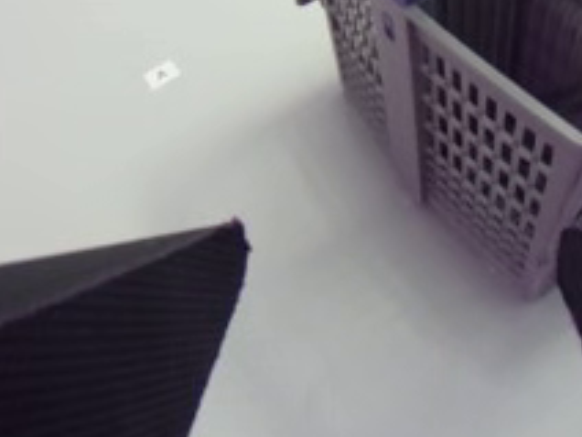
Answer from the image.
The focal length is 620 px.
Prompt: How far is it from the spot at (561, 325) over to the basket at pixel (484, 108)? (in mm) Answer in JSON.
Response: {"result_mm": 110}

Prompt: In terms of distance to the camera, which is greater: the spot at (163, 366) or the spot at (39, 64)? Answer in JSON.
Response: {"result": "spot at (39, 64)"}

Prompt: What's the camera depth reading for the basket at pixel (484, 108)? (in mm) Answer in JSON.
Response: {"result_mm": 162}

